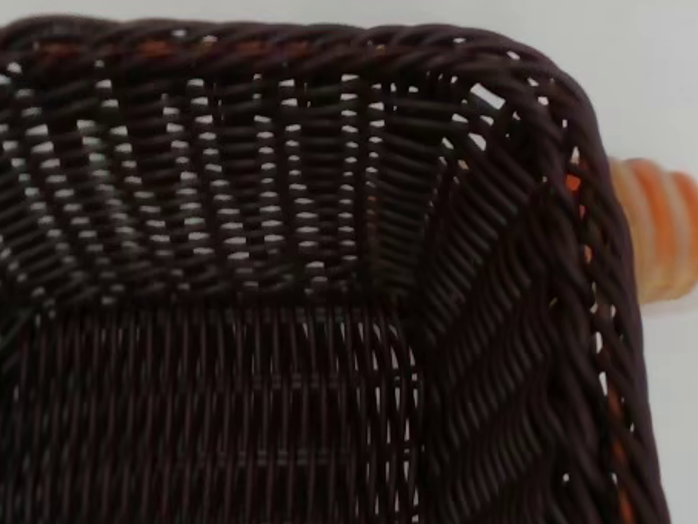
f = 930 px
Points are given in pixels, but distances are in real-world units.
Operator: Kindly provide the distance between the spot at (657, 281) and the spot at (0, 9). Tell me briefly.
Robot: ~31.4 cm
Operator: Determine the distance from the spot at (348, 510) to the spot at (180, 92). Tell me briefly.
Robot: Approximately 15.7 cm.
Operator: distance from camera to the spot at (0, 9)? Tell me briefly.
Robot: About 43.4 cm from the camera.
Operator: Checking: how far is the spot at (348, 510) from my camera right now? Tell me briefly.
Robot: It's 33.2 cm away.
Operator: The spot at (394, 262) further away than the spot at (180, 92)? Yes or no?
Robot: Yes
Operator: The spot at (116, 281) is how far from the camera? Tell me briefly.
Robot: I'd say 36.0 cm.
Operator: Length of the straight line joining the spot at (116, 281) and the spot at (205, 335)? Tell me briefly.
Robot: Just about 4.0 cm.
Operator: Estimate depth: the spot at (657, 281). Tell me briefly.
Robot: That's 37.1 cm.
